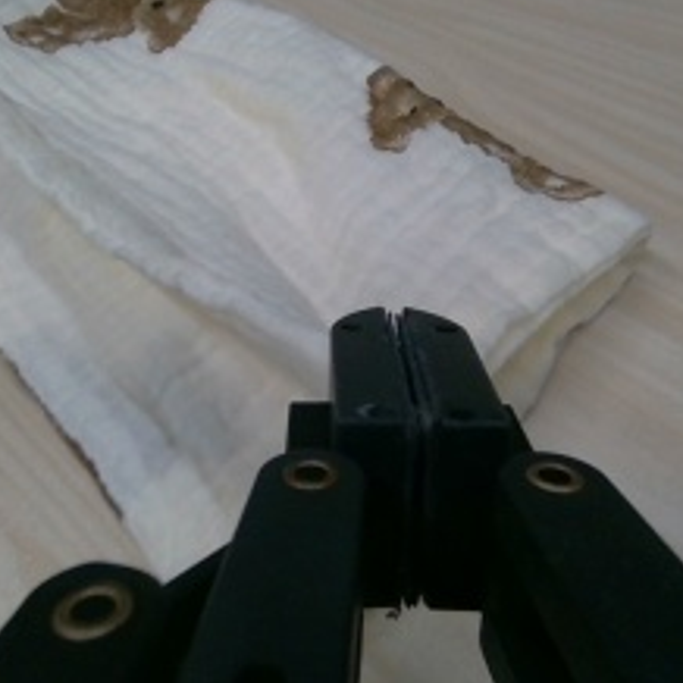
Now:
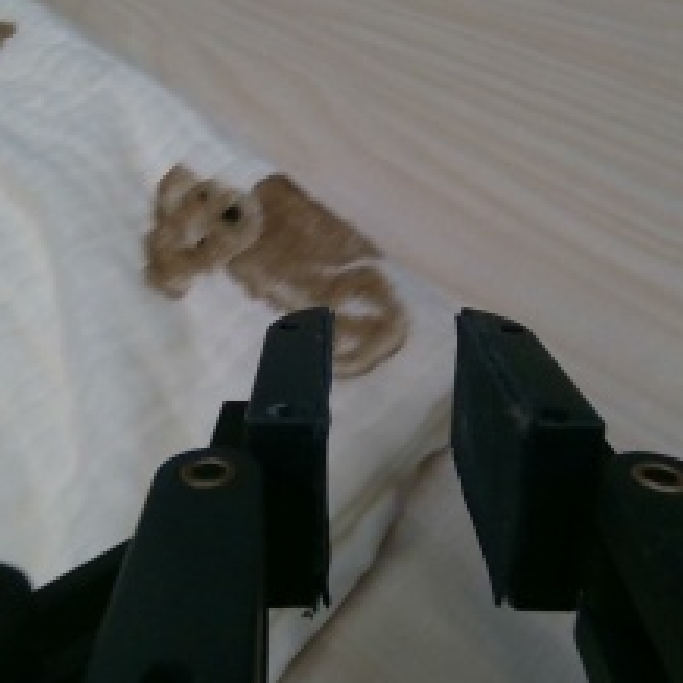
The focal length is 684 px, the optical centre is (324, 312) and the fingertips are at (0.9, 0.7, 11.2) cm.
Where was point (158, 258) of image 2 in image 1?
[379, 128]
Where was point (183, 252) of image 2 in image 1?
[399, 119]
